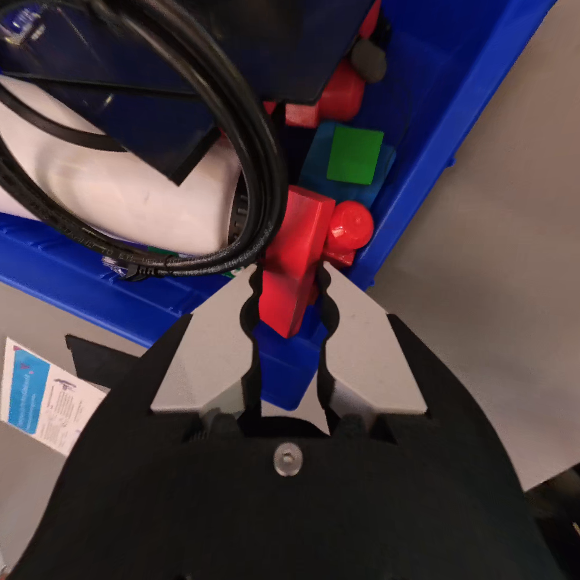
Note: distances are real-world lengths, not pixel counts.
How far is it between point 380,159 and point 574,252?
6.26 inches

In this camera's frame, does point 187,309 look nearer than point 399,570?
No

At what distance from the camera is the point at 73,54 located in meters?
0.113

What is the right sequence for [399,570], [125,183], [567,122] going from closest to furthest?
[399,570], [125,183], [567,122]

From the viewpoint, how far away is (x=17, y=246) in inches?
5.72

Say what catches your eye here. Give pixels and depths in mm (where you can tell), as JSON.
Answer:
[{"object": "leaflet", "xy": [40, 395], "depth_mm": 373}, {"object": "coiled black cable", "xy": [251, 157]}, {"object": "green-topped teal block", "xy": [354, 155], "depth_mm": 127}, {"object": "dark box", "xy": [157, 62]}, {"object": "blue bin", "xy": [439, 157], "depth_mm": 119}, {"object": "red block", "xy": [295, 251], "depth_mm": 133}]

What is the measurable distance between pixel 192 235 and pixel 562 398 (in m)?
0.336

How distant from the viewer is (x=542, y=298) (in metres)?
0.188

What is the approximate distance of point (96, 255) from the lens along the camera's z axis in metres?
0.162

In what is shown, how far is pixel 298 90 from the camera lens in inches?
2.82

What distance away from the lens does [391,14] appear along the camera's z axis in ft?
0.430

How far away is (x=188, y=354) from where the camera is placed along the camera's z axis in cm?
7.7

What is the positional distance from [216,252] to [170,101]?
6.3 centimetres

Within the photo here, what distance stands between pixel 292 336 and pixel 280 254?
0.218ft

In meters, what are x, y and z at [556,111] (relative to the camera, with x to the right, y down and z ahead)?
(0.158, -0.106, 0.145)

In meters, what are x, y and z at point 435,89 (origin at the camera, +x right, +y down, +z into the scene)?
(0.084, -0.115, 0.140)

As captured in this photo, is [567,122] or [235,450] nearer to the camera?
[235,450]

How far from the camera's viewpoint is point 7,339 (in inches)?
13.06
